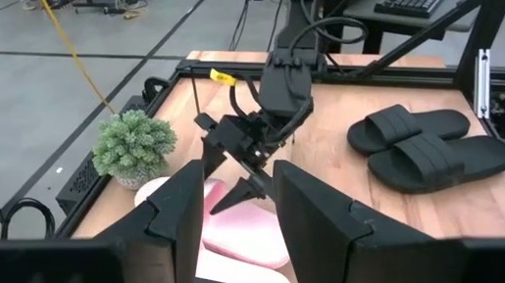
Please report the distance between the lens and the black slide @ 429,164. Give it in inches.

20.3

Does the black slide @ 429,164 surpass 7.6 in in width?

No.

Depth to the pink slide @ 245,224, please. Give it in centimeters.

44.4

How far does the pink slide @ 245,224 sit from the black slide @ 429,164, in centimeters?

32.5

